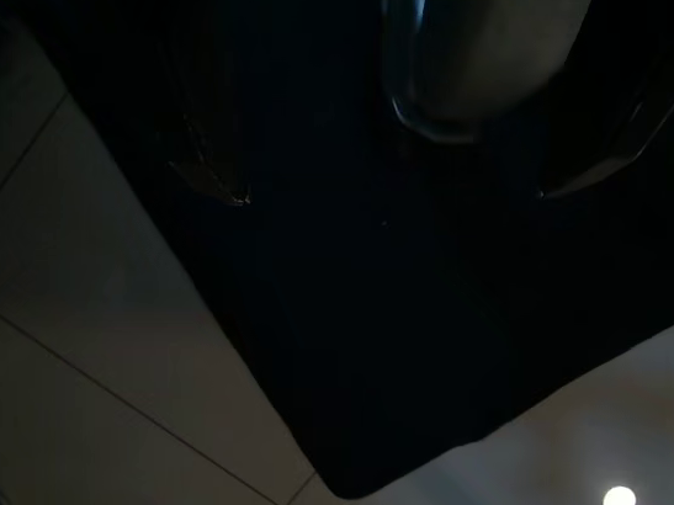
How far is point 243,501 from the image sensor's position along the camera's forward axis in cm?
75.9

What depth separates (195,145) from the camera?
8.0 centimetres

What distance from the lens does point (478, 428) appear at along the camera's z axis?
2.386ft

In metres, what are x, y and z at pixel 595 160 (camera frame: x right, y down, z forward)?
(0.046, -0.016, 0.087)

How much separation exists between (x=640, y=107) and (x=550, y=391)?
2.439ft

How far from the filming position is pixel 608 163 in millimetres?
86

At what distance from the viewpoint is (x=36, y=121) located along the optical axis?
2.221 feet

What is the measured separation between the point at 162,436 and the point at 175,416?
40 millimetres

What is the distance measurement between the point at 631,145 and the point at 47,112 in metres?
0.759

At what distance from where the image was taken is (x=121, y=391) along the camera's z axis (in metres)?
0.737

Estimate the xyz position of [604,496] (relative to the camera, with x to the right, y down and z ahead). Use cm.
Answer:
(42.8, 39.2, 76.4)

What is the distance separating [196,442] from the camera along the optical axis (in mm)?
745

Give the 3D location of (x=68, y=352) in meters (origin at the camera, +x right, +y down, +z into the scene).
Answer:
(-0.395, 0.148, 0.732)

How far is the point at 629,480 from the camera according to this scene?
763mm

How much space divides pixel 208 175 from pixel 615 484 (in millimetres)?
904

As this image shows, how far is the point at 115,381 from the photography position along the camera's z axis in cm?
73.5
